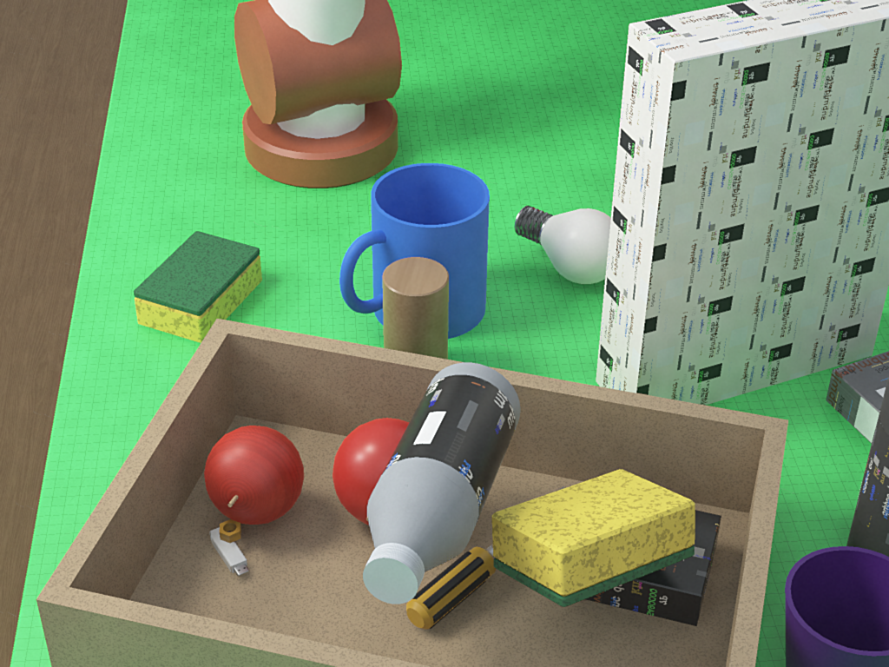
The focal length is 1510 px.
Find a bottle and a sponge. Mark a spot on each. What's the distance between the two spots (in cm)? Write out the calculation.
Bottle: at (438, 478), depth: about 81.9 cm
Sponge: at (593, 536), depth: about 82.9 cm
Difference across the image: about 9.1 cm
Depth difference = 82.9 - 81.9 = 1.0 cm
Distance = sqrt(difference across the image^2 + depth difference^2) = sqrt(9.1^2 + 1.0^2) = 9.2 cm
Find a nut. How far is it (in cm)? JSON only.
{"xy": [227, 527], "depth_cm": 94.4}
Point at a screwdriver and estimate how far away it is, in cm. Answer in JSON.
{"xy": [451, 587], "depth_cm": 89.3}
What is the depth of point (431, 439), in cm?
84.9
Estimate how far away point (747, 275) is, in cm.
100.0
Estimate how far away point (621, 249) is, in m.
0.99
